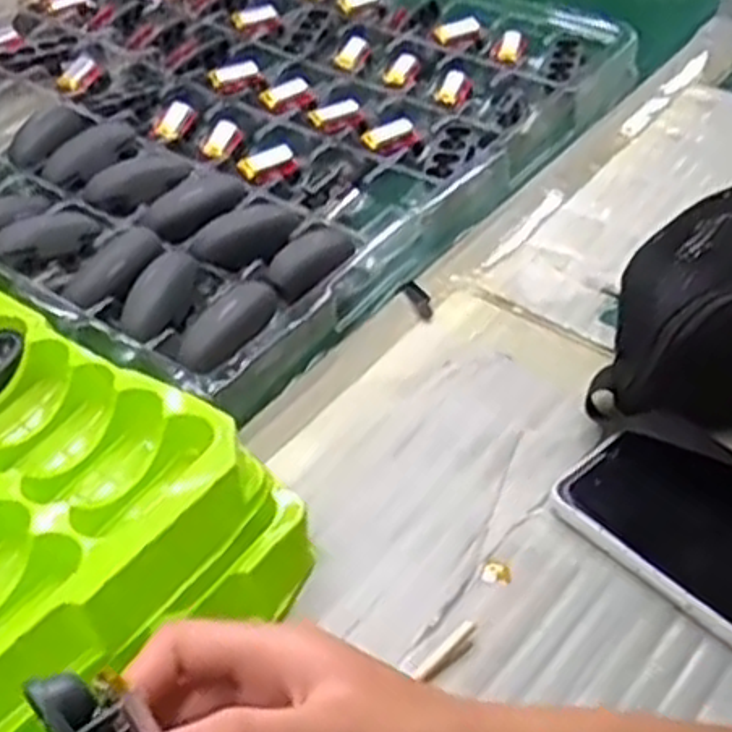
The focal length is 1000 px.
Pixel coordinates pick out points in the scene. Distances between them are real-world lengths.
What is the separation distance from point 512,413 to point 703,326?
0.094m

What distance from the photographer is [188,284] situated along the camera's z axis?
21.10 inches

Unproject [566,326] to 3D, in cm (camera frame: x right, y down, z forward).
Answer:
(10.5, -2.0, 54.1)

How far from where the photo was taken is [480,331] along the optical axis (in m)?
0.540

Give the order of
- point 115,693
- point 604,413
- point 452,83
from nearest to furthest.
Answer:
1. point 115,693
2. point 604,413
3. point 452,83

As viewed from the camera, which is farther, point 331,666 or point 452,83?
point 452,83

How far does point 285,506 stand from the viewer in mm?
419

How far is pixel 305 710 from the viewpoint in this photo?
0.270 m

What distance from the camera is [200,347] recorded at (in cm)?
48.5

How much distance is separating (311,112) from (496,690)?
0.414 meters

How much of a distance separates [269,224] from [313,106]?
0.147m

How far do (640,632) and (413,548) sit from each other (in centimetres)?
9.8

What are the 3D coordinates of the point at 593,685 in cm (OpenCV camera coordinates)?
(8.9, 12.6, 39.3)

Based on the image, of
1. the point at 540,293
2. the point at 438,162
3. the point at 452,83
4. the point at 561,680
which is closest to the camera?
the point at 561,680

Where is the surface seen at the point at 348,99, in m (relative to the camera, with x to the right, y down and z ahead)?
(-0.012, -0.174, 0.671)

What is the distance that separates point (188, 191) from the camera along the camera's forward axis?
58.1cm

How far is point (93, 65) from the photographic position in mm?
706

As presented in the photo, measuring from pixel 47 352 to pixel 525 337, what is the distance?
243mm

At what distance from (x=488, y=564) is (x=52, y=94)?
0.456 metres

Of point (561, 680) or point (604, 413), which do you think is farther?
point (604, 413)

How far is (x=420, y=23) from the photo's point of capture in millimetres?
774

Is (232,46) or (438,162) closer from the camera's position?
(438,162)

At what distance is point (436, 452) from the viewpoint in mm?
474
